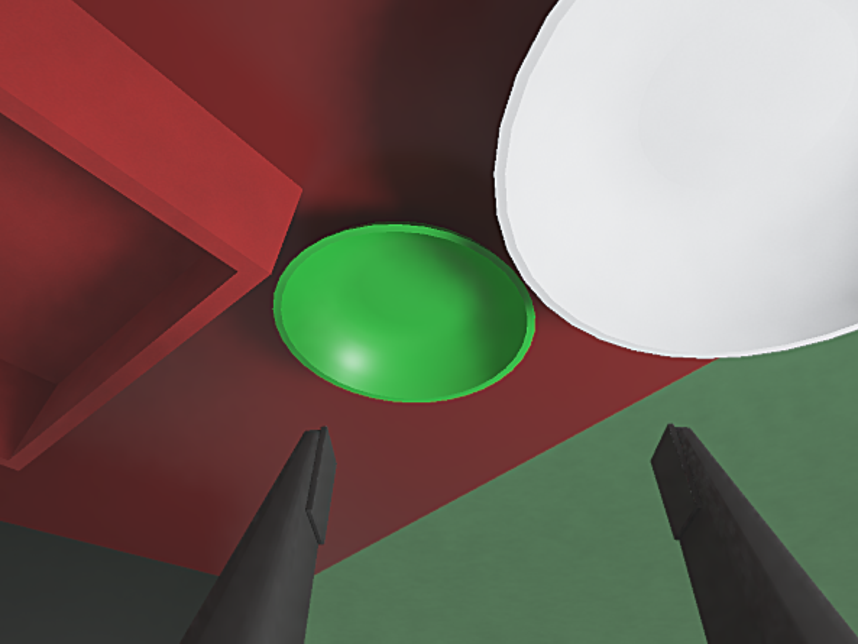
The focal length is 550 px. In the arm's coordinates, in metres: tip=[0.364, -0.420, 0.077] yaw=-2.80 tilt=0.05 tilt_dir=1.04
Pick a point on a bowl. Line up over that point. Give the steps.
Bowl: pixel (404, 311)
Where the gripper would land: (486, 203)
Gap right in the picture: about -0.034 m
Gap up in the picture: about -0.057 m
Picture right, in the arm's axes = (cos(yaw), sin(yaw)) = (cos(-2.80), sin(-2.80)) = (-0.942, -0.335)
Picture up, in the arm's axes = (-sin(yaw), cos(yaw)) = (0.335, -0.942)
Move = gap right * picture right + gap up * picture up = -0.034 * (-0.942, -0.335) + (-0.057) * (0.335, -0.942) = (0.013, 0.065) m
New position = tip + move = (0.364, -0.420) + (0.013, 0.065) = (0.377, -0.355) m
Distance to move = sqrt(0.013^2 + 0.065^2) = 0.066 m
Lined up to begin with (within 0.02 m)? 0.066 >= 0.02, so no
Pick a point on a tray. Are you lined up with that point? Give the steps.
Tray: pixel (6, 227)
Where the gripper would land: (486, 203)
Gap right in the picture: about -0.189 m
Gap up in the picture: about -0.015 m
Picture right, in the arm's axes = (cos(yaw), sin(yaw)) = (cos(-2.80), sin(-2.80)) = (-0.942, -0.335)
Picture up, in the arm's axes = (-sin(yaw), cos(yaw)) = (0.335, -0.942)
Move = gap right * picture right + gap up * picture up = -0.189 * (-0.942, -0.335) + (-0.015) * (0.335, -0.942) = (0.173, 0.077) m
New position = tip + move = (0.364, -0.420) + (0.173, 0.077) = (0.537, -0.343) m
Distance to move = sqrt(0.173^2 + 0.077^2) = 0.189 m
Lined up (within 0.02 m)? 0.189 >= 0.02, so no
